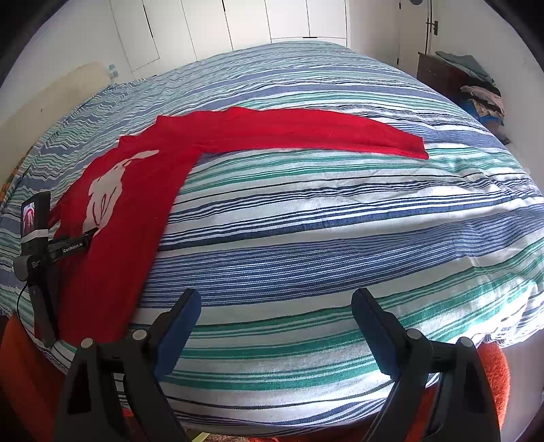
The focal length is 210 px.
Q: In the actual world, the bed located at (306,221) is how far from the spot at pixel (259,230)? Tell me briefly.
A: Roughly 42 mm.
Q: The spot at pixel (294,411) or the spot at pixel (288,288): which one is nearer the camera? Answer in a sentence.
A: That's the spot at pixel (294,411).
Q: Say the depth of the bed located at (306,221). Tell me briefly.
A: Depth: 183 mm.
